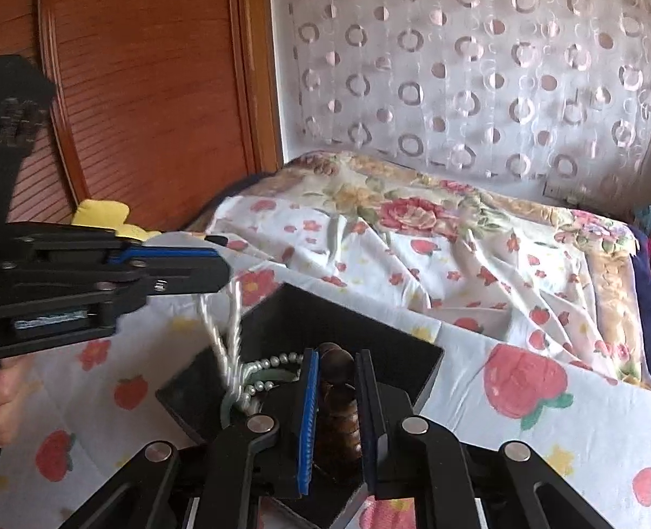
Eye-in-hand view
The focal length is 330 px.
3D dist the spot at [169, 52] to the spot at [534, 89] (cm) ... 167.5
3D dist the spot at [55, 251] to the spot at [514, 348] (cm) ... 33.1
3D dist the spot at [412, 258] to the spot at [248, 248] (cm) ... 39.4
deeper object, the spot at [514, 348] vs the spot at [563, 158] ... spot at [563, 158]
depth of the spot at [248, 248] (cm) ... 73.5
